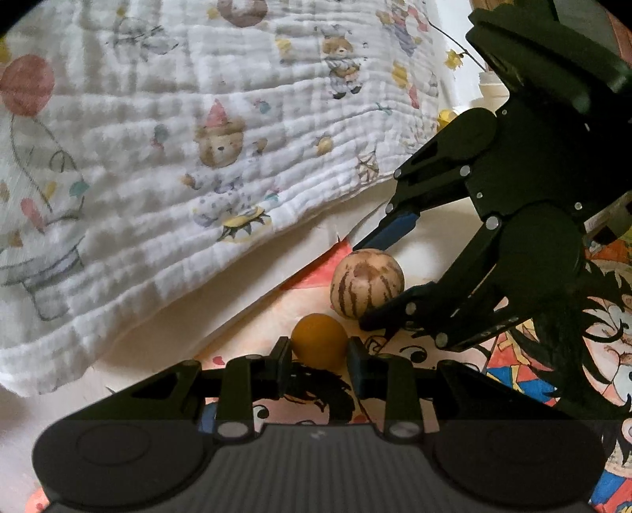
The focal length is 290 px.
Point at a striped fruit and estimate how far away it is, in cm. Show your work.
Pixel: (367, 278)
Edges: (330, 299), (396, 261)
Apparent size = sqrt((396 - 330)**2 + (299 - 261)**2) = 76 px
Actual size ~ 5.1 cm
Distance from the camera = focal length * actual size / apparent size = 290 * 5.1 / 76 = 19.5 cm
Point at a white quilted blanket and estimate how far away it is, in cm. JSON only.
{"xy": [165, 136], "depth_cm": 10.5}
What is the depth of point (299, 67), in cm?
15.5
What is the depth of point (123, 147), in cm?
8.7
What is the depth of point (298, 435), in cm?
5.6
